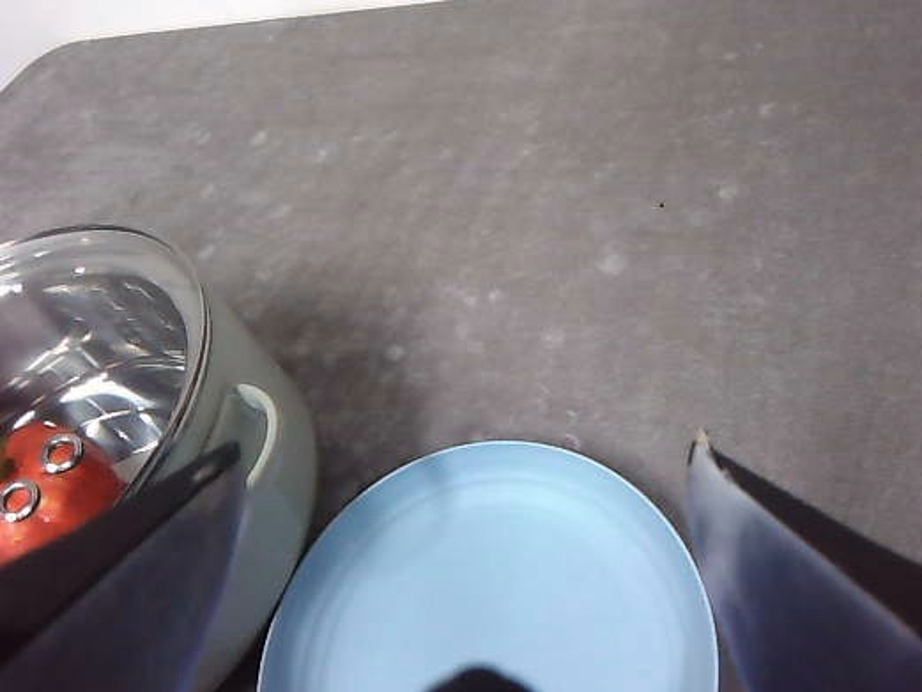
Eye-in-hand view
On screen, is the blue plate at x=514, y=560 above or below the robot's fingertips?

The blue plate at x=514, y=560 appears below the robot's fingertips in the camera image.

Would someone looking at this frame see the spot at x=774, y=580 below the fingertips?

Yes.

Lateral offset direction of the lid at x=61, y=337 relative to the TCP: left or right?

Left!

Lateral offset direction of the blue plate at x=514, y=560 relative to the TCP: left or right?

Right!

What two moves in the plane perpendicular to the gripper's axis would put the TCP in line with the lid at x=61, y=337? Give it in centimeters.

It's 22.1 cm left and 10.0 cm down in the gripper's frame.

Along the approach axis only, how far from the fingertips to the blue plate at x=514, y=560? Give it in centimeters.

Around 19.9 cm forward.

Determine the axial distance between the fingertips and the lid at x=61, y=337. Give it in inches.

I'd say 11.3 in.

